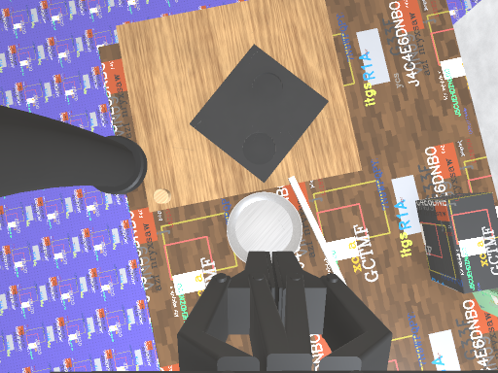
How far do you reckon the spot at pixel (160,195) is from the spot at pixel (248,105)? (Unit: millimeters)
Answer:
193 millimeters
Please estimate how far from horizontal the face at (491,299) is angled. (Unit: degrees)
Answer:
90 degrees
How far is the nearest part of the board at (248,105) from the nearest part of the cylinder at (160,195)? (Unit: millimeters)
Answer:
102 millimeters
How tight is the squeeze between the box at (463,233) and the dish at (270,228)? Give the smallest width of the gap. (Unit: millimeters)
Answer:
185 millimeters
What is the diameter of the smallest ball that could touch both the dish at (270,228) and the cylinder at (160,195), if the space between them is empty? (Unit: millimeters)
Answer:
96 millimeters
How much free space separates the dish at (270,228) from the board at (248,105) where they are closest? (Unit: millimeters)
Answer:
19 millimeters
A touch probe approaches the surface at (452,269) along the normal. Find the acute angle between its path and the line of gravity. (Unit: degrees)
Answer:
90 degrees
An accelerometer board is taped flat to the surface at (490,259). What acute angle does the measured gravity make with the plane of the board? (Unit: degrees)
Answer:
90 degrees
